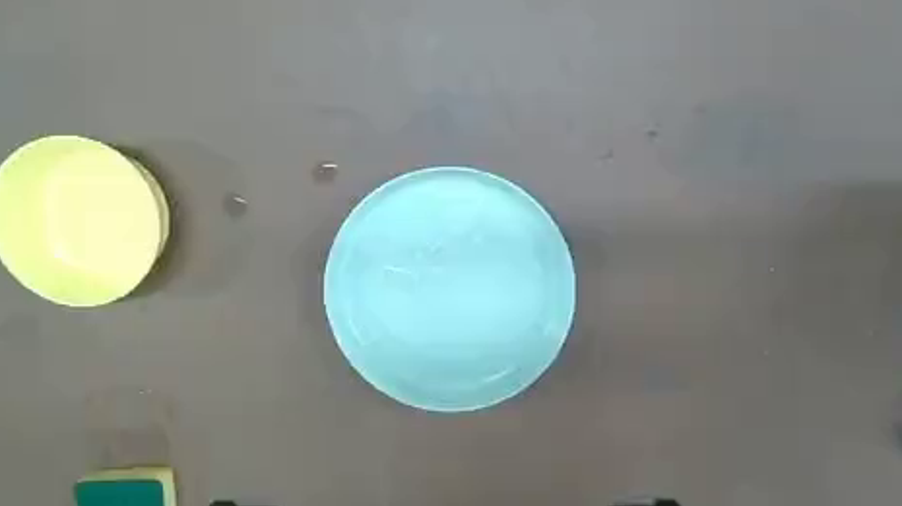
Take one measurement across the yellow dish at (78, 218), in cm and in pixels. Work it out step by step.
Actual size ≈ 11.6 cm
Edge pixels: (38, 295), (111, 148)
Size in the image = √((111 − 38)² + (295 − 148)²) = 164 px
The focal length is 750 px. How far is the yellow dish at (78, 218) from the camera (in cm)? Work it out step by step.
Depth = focal length × actual size ÷ size in the image = 750 × 11.6 ÷ 164 = 53.0 cm
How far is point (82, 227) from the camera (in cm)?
55.4
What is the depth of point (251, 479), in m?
0.60
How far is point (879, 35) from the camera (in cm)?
53.7
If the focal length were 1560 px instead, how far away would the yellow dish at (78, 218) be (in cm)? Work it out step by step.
Depth = focal length × actual size ÷ size in the image = 1560 × 11.6 ÷ 164 = 110.3 cm
